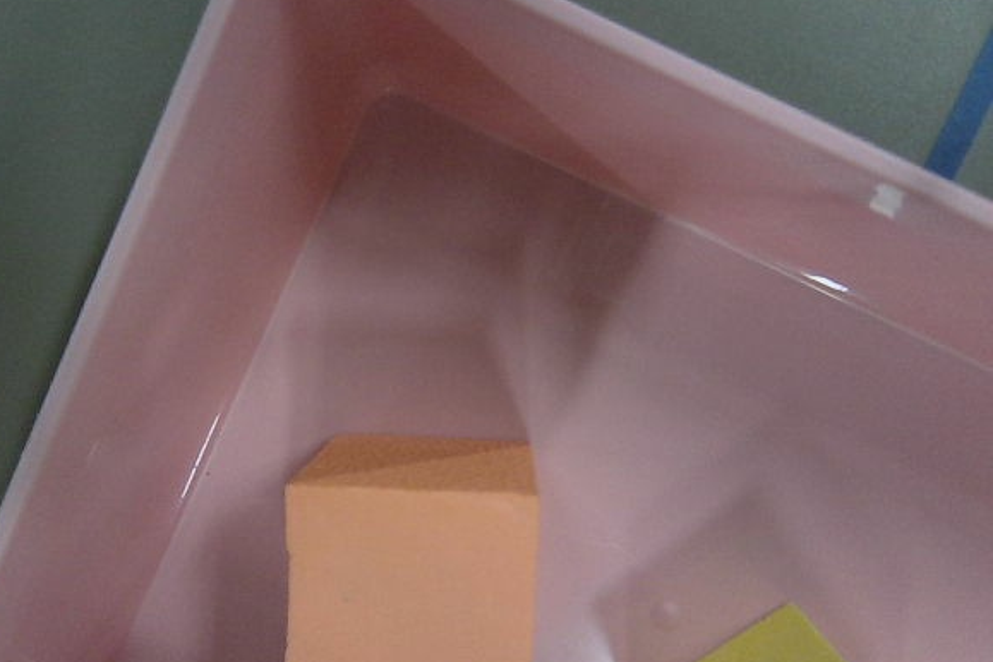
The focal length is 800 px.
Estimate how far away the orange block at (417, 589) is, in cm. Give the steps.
Actual size ≈ 5.9 cm
Edges: (290, 587), (534, 591)
Size in the image = √((534 - 290)² + (591 - 587)²) = 244 px
Distance from the camera = focal length × actual size / size in the image = 800 × 5.9 / 244 = 19.3 cm
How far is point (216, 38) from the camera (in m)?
0.16
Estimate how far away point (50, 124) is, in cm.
25.3
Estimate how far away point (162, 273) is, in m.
0.18
